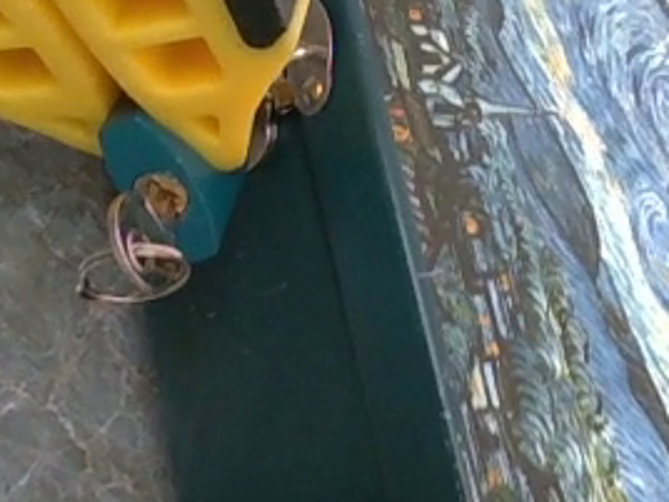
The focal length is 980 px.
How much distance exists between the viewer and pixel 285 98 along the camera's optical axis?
14.8cm

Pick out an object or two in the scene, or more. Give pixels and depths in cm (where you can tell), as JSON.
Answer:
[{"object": "tiny teal-green padlock", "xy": [151, 161], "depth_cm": 13.1}, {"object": "thin wire ring", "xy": [133, 273]}]

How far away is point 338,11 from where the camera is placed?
0.15m

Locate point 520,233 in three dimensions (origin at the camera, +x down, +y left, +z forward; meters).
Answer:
(-0.003, -0.027, 0.152)

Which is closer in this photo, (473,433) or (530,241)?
(473,433)

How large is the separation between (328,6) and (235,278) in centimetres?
4.7

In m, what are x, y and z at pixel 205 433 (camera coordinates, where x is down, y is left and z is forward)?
(0.034, 0.024, 0.178)

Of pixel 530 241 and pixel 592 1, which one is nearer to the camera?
pixel 530 241

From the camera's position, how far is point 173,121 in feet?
0.41

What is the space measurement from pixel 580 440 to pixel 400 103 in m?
0.05

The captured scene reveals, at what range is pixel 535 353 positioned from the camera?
144 mm

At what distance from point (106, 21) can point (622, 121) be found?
0.11 metres

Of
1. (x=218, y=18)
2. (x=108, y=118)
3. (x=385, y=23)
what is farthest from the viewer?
(x=385, y=23)

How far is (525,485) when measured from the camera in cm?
13.2

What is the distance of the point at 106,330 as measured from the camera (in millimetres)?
197

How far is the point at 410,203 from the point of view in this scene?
137 millimetres

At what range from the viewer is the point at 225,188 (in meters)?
0.14

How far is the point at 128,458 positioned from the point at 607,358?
0.09 meters
